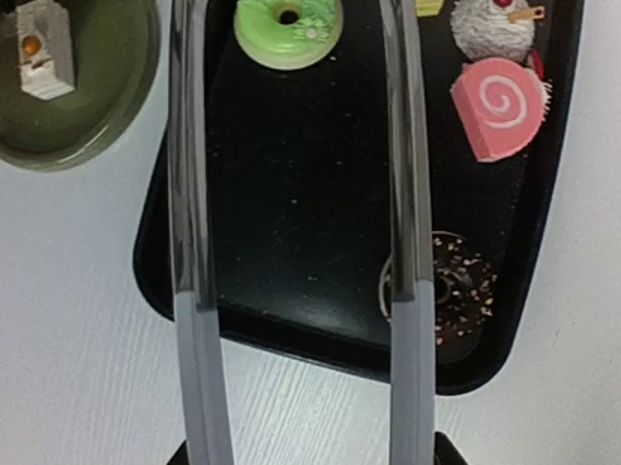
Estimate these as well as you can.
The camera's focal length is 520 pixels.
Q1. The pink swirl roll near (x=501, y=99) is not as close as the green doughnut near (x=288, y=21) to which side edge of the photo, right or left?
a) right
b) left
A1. b) left

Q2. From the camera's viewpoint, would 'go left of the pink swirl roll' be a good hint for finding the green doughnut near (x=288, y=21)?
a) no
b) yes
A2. b) yes

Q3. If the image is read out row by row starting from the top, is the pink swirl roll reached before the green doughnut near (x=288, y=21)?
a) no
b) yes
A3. a) no

